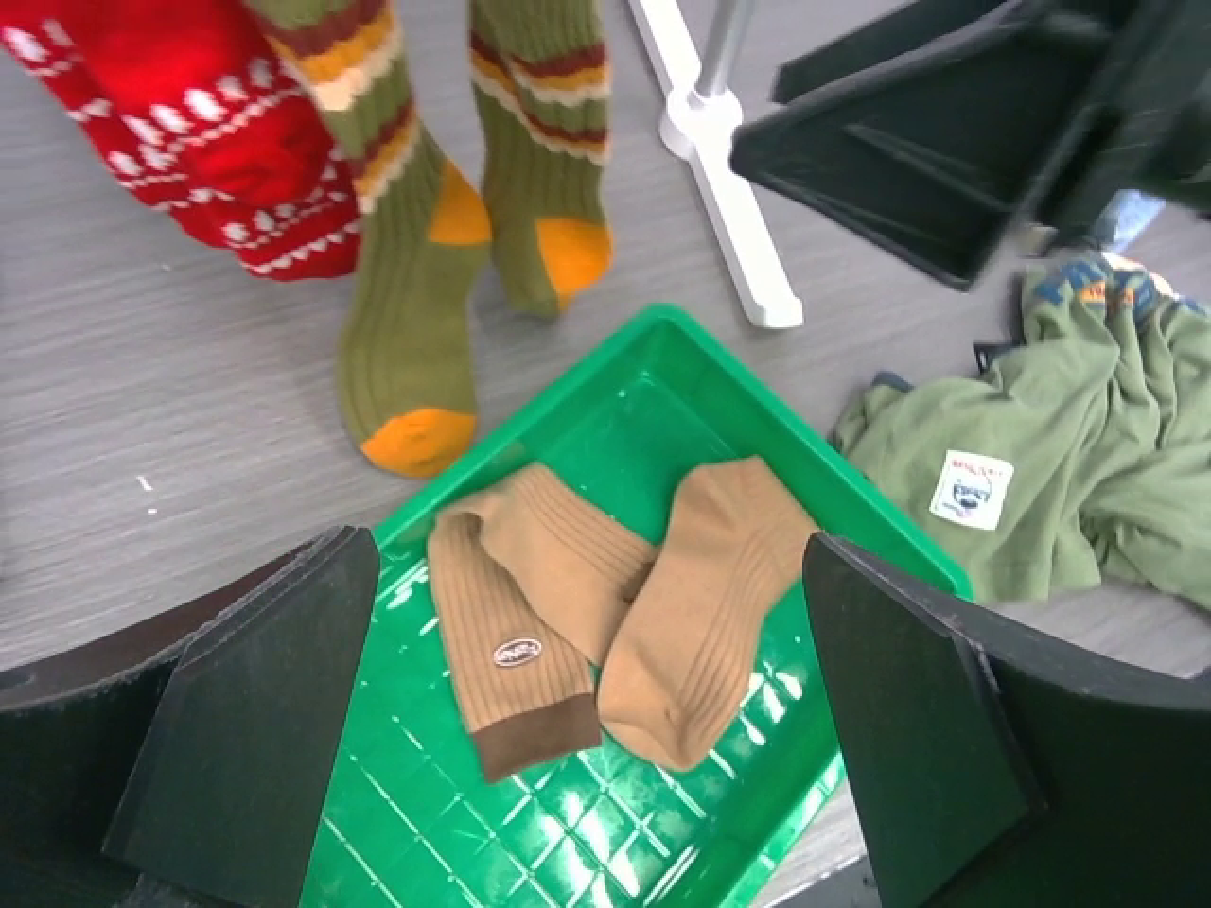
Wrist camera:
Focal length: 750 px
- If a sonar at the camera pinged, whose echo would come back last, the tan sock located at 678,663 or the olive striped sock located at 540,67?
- The tan sock
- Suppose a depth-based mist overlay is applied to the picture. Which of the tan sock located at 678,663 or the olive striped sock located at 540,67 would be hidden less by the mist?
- The olive striped sock
